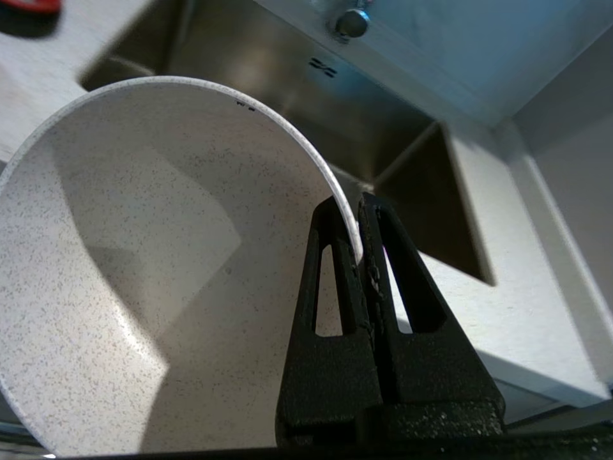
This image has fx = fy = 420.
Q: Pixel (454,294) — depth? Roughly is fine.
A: 45 centimetres
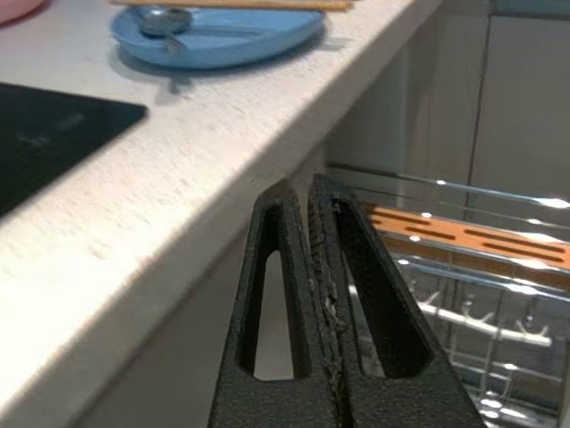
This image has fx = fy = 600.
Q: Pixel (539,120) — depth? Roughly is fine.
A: 81 centimetres
